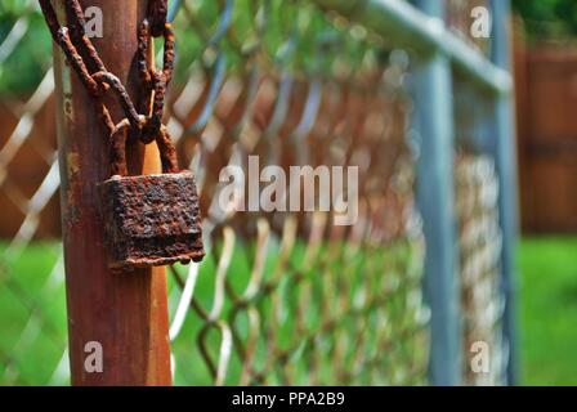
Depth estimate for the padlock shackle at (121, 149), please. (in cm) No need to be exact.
74 centimetres
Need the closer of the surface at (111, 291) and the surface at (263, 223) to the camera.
the surface at (111, 291)
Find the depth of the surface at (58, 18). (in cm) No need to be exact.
74 centimetres
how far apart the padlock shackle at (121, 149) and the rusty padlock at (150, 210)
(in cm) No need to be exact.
3 centimetres
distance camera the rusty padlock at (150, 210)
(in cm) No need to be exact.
73 centimetres
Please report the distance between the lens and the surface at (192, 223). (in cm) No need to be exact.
74 centimetres
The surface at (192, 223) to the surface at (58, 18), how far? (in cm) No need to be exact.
10 centimetres
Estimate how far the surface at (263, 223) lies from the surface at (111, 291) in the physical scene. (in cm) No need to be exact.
35 centimetres
